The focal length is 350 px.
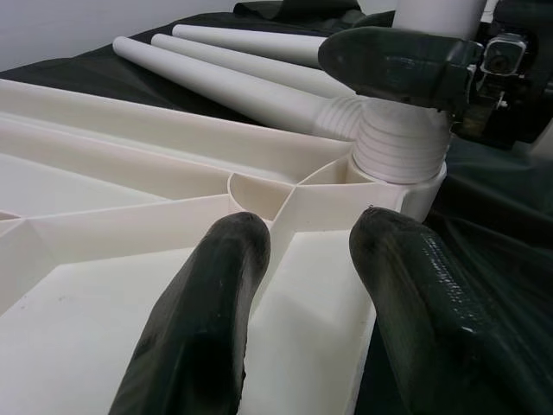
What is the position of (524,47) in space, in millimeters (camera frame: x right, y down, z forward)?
(90, -58, 125)

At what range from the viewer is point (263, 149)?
0.733 ft

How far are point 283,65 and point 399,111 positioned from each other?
7.42 inches

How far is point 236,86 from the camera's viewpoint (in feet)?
0.943

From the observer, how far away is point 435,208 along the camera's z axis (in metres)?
0.205

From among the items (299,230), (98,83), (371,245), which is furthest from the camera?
(98,83)

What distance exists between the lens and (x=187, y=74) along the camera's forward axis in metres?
0.330

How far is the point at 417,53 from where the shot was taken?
128 mm

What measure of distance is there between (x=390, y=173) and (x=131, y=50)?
1.195ft

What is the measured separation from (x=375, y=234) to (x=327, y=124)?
151 millimetres

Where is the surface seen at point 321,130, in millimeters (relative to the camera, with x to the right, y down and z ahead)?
(28, -50, 226)

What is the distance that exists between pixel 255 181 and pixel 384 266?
0.383 ft

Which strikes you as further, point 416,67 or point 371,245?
point 416,67

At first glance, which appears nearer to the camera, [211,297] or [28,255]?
[211,297]

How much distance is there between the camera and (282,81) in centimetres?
30.6

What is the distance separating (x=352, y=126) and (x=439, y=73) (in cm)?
8.0

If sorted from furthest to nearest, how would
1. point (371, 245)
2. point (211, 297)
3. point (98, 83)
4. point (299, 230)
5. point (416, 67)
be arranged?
point (98, 83)
point (299, 230)
point (416, 67)
point (371, 245)
point (211, 297)

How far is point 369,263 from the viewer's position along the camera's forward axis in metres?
0.086

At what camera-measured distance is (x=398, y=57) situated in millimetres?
133

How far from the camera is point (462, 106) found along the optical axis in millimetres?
140

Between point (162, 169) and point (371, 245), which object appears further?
point (162, 169)

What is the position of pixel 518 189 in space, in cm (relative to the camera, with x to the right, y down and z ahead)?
(14.8, -1.1, 21.2)

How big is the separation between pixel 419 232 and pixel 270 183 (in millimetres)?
115
